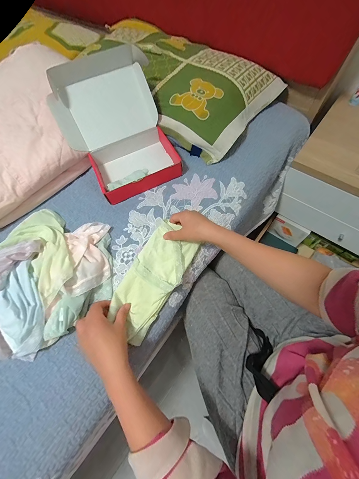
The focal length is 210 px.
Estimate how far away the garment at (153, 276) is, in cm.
42.5
